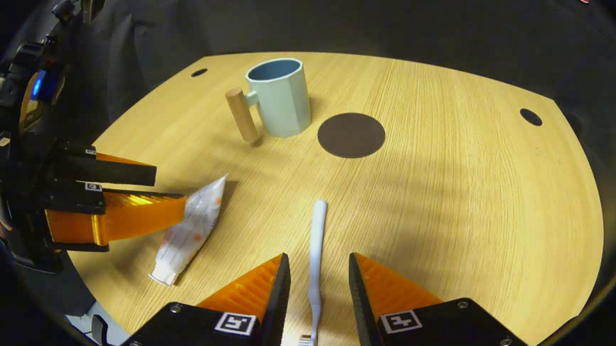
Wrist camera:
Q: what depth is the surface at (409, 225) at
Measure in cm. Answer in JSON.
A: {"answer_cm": 19.8}
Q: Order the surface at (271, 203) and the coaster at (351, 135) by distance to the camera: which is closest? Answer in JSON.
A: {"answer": "surface at (271, 203)"}
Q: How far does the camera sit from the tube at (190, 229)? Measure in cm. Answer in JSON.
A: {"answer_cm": 20.4}
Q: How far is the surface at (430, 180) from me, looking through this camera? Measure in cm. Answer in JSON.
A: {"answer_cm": 22.5}
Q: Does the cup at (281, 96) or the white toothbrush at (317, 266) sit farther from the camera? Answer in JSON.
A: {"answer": "cup"}
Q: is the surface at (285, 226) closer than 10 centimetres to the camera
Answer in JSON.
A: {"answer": false}
